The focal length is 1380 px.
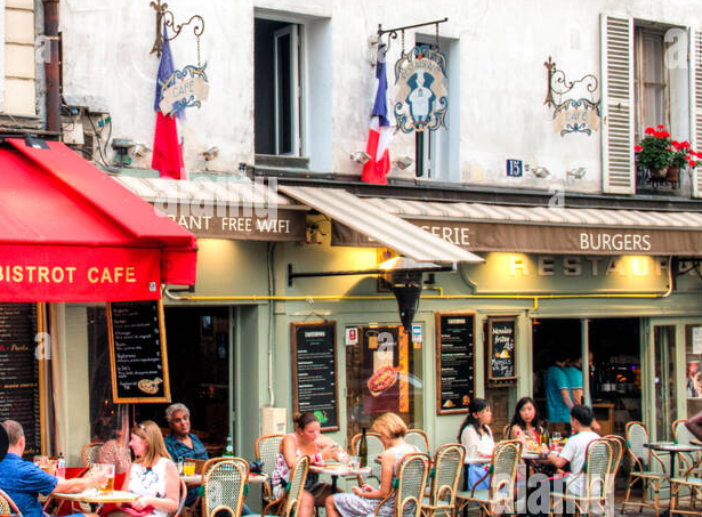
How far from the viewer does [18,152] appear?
1133 cm

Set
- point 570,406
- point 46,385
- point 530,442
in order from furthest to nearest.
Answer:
point 570,406
point 530,442
point 46,385

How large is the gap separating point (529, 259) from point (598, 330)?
158cm

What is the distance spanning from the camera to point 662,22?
17602 millimetres

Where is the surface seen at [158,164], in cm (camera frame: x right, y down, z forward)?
(-173, -84, 1233)

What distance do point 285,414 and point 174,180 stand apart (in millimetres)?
2636

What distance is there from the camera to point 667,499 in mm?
16705

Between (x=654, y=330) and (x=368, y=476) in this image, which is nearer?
(x=368, y=476)

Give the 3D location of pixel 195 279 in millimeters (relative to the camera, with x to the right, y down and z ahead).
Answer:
(-1397, 185, 12385)

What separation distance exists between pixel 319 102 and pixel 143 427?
15.3 ft

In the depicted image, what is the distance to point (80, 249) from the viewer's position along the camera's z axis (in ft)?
34.0

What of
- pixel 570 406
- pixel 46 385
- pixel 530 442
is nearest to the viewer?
pixel 46 385

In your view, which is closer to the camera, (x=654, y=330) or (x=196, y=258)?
(x=196, y=258)

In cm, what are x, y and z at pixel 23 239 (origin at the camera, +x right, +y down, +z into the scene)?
(-241, -14, 1003)

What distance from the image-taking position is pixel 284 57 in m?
14.3

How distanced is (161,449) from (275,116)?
4.59m

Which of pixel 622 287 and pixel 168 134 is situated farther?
pixel 622 287

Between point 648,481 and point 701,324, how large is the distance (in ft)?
7.98

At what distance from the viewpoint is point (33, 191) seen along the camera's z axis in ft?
35.6

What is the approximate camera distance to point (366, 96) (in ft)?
47.0

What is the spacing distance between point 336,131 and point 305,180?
2.28 ft

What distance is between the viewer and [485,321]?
1552cm

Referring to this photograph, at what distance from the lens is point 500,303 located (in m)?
15.7
